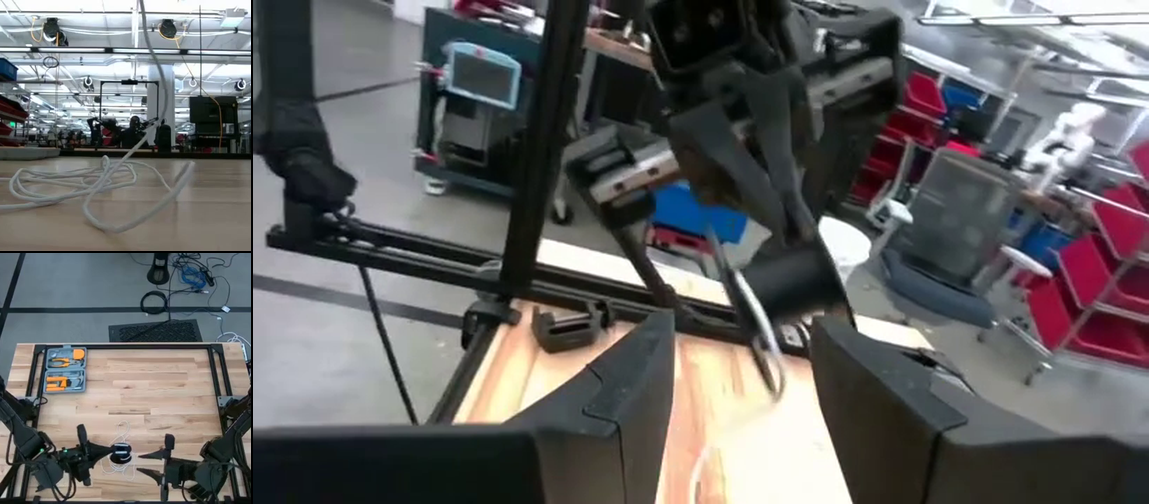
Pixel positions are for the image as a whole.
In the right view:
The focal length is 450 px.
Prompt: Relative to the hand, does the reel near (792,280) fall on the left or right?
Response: Right

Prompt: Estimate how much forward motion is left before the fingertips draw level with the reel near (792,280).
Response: Around 0.040 meters

